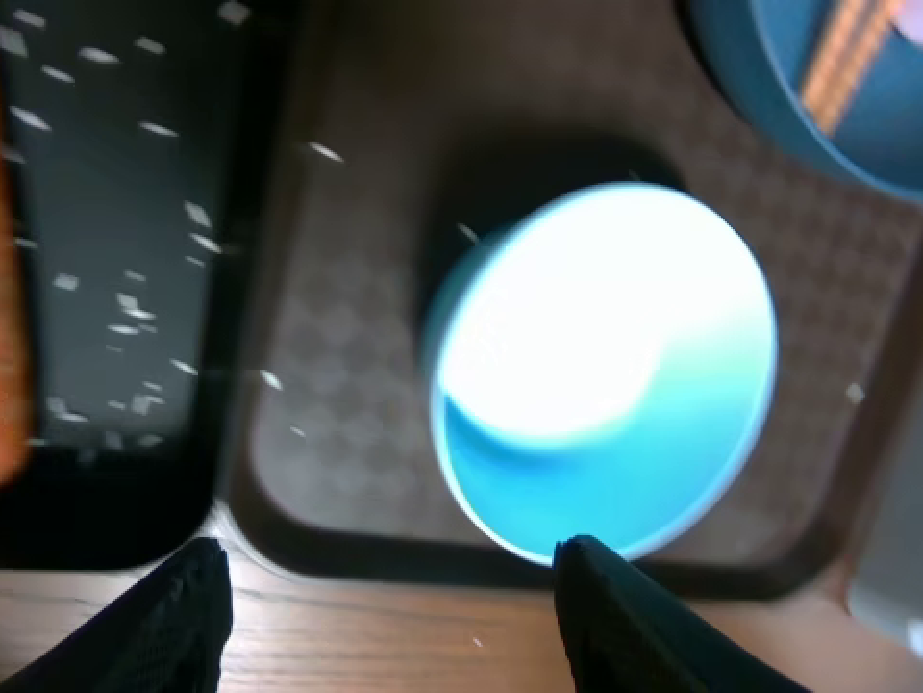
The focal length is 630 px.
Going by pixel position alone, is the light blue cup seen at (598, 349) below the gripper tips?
no
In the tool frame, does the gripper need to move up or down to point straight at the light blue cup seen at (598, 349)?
down
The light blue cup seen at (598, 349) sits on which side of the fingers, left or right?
right
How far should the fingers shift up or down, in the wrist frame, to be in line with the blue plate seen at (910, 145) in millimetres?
up: 38mm
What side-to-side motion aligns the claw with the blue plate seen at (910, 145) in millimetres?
right: 200mm
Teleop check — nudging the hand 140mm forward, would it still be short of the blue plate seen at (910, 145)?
yes
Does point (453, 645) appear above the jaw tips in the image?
no
